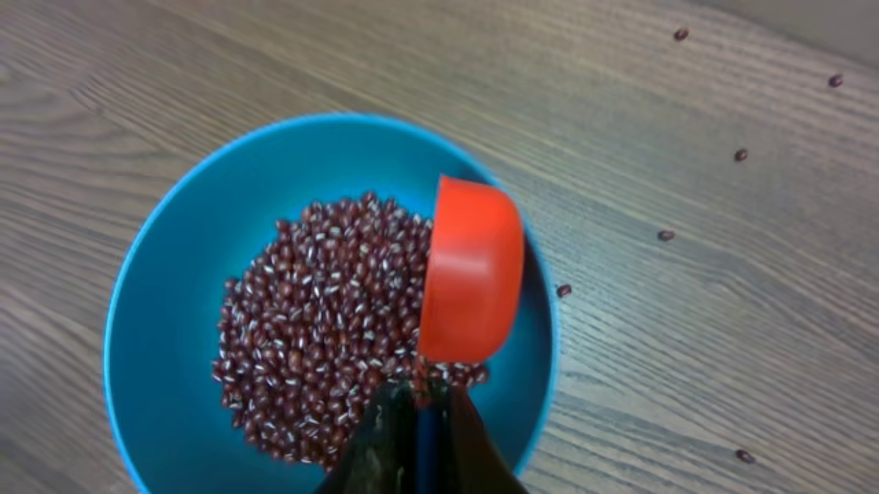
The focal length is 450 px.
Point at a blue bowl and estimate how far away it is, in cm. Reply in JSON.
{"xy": [324, 157], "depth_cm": 19.7}
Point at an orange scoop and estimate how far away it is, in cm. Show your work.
Pixel: (477, 240)
Edges: (462, 361), (486, 186)
Apparent size = √((486 − 462)² + (361 − 186)²) = 177 px
Physical size ≈ 5.5 cm
Distance from the camera = focal length × physical size ÷ apparent size = 450 × 5.5 ÷ 177 = 14.0 cm
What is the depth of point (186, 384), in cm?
19.5
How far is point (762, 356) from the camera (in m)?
0.248
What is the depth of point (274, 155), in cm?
18.6
